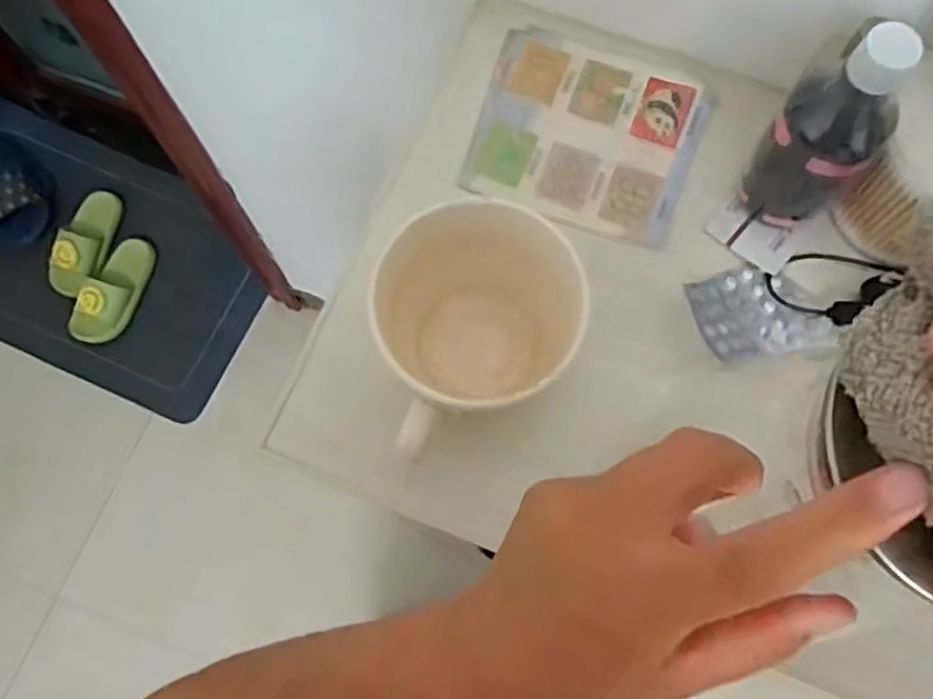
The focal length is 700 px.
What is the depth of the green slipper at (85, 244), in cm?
146.3
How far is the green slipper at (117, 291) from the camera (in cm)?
144.1
